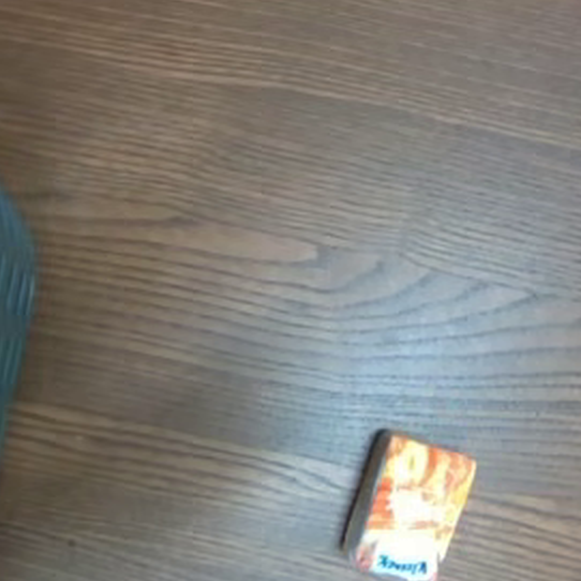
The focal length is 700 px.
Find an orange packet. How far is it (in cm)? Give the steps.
Location: (416, 483)
Opposite edges: (385, 576), (429, 446)
Apparent size = √((429 − 385)² + (576 − 446)²) = 137 px
Actual size ≈ 7.4 cm
Distance = focal length × actual size ÷ apparent size = 700 × 7.4 ÷ 137 = 37.8 cm
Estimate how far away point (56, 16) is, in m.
0.405
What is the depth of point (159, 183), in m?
0.405
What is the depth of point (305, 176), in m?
0.409
